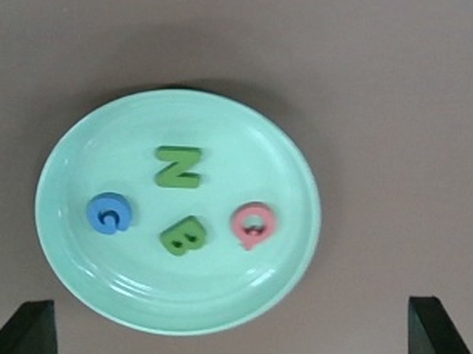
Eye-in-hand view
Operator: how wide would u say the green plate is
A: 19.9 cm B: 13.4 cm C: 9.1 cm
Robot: A
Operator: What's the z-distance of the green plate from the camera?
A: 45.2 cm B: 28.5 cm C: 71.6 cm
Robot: A
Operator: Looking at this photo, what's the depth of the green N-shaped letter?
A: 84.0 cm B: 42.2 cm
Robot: B
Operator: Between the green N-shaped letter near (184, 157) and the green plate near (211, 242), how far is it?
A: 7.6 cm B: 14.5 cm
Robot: A
